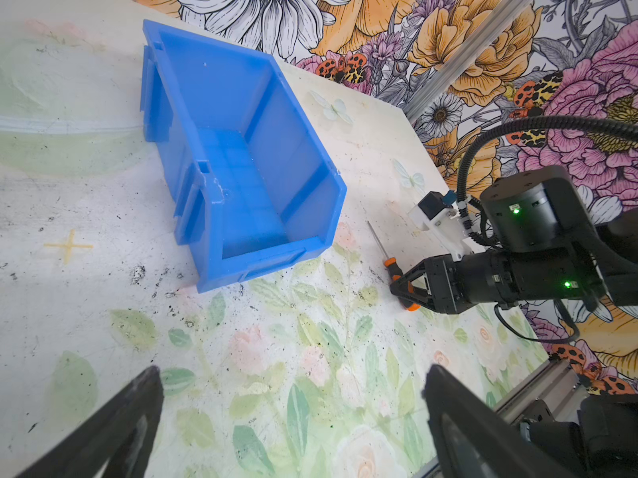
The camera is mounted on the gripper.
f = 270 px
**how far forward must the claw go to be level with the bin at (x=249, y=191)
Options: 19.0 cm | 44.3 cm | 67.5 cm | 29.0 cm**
29.0 cm

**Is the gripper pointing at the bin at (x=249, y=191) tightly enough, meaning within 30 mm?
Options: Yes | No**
No

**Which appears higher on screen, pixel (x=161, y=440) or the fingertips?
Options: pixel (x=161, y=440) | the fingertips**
the fingertips

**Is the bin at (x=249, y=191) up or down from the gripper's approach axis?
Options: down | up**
down

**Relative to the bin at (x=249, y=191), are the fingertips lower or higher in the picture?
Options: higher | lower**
lower

